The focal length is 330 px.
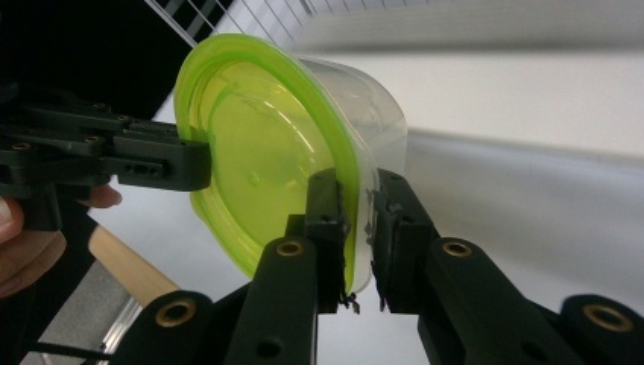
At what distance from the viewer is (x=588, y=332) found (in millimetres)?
51

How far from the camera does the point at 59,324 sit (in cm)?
143.2

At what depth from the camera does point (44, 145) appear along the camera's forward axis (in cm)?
13.7

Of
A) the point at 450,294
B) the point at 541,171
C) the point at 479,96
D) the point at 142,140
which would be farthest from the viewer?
the point at 479,96

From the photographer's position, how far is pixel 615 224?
201 mm

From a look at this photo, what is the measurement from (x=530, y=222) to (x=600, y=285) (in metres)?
0.050

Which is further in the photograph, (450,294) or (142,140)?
(142,140)

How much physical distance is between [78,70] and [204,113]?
2.388 ft

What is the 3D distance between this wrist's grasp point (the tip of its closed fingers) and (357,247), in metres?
0.016

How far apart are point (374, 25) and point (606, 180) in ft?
0.860

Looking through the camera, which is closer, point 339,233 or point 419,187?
point 339,233

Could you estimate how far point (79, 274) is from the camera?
1.211 m

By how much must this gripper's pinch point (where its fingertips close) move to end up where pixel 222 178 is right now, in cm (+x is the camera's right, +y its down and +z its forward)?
(-5.9, -0.8, 5.4)

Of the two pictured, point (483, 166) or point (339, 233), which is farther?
point (483, 166)

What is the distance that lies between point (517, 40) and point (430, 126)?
0.101 meters

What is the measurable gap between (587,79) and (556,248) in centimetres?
12.4

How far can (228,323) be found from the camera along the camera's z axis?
0.062 meters

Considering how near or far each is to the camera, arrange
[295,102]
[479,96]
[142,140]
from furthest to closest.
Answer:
1. [479,96]
2. [142,140]
3. [295,102]

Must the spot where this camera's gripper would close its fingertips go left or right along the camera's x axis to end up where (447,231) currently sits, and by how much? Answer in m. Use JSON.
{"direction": "right", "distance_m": 0.085}

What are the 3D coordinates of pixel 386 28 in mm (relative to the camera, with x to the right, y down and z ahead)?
(70, -165, 353)

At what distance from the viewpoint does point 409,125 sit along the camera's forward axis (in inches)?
11.31

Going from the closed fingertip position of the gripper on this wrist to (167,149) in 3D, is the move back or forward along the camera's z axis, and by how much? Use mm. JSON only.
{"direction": "forward", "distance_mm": 19}

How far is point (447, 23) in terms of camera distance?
316mm

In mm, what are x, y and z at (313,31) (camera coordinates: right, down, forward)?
(-10, -189, 412)

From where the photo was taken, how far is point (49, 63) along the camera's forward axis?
650 millimetres

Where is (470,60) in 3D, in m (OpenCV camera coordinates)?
(0.130, -0.106, 0.286)

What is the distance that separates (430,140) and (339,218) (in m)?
0.231
